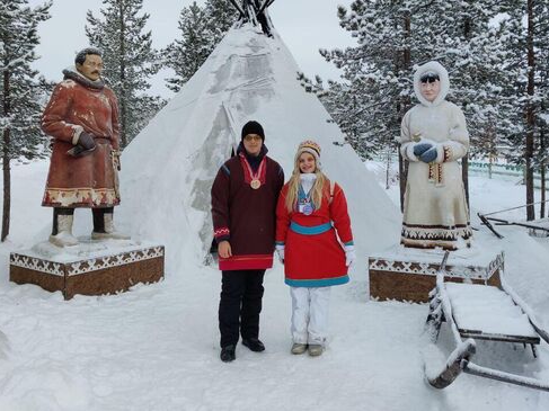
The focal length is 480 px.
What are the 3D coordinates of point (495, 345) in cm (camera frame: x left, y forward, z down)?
(-175, 374, 111)

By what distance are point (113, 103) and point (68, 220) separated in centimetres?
148

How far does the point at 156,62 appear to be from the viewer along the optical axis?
2066 cm

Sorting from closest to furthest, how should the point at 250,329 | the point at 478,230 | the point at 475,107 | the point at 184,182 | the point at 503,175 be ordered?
the point at 250,329 → the point at 184,182 → the point at 475,107 → the point at 478,230 → the point at 503,175

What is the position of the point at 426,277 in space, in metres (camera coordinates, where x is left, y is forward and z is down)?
(-1.61, 5.03, 0.76)

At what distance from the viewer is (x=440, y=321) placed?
3.78 metres

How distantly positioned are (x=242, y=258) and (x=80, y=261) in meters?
2.35

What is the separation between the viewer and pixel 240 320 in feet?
13.1

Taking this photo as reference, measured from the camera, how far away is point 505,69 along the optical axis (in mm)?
12236

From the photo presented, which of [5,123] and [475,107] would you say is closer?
[475,107]

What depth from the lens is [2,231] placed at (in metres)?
12.9

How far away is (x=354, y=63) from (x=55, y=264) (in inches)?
268

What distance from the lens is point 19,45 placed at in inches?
513

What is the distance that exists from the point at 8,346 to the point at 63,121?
2773 mm

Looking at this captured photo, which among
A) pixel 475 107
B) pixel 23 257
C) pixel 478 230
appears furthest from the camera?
pixel 478 230

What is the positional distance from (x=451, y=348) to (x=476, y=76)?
7389mm

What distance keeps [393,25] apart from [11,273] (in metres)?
8.09

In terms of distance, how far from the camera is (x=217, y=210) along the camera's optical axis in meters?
3.58

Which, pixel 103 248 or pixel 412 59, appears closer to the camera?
pixel 103 248

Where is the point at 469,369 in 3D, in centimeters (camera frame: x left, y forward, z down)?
(-107, 260, 90)

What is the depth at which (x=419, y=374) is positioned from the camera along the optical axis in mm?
3261

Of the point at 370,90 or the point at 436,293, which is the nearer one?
the point at 436,293

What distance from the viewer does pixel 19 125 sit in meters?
12.8
